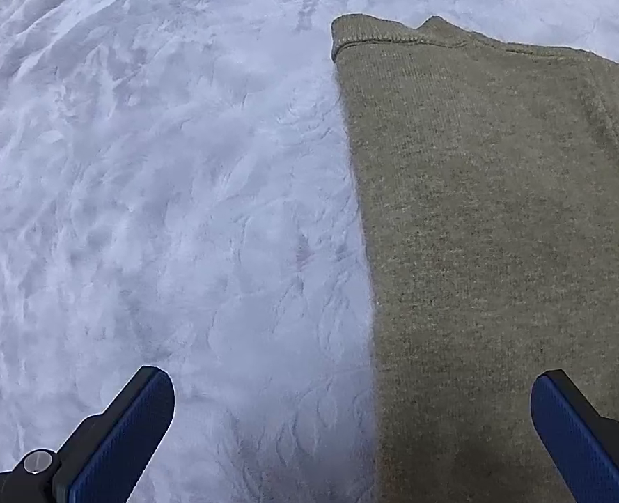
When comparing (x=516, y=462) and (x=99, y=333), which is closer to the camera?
(x=516, y=462)

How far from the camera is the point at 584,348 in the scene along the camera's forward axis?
0.181 metres

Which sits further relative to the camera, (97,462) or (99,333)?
(99,333)

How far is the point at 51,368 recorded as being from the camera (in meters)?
0.268

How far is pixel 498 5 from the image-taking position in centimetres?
26.4

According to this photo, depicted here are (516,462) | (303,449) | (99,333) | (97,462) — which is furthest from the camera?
(99,333)

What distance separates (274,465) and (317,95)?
9.21 inches

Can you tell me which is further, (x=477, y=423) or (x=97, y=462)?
(x=477, y=423)

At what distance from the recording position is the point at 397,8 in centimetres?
28.0

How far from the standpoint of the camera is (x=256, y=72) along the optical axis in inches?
11.43

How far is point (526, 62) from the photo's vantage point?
0.723 ft

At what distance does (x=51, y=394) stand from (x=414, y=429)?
252mm

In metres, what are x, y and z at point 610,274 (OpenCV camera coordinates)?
(0.155, 0.012, 0.184)

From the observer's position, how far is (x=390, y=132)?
0.698 ft

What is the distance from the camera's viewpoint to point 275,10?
0.984ft

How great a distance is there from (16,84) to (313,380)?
0.398 m

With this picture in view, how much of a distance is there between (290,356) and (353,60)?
0.574ft

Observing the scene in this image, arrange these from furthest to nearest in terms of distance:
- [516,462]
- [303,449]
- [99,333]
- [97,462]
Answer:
[99,333] > [303,449] > [516,462] > [97,462]

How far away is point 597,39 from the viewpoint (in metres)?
0.248

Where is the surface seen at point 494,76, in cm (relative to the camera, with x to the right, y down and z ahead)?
(10.6, -10.2, 21.9)

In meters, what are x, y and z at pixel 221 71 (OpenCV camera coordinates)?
(-0.067, -0.132, 0.295)

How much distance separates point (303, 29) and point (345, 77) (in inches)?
3.52

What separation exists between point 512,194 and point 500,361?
8.2 cm
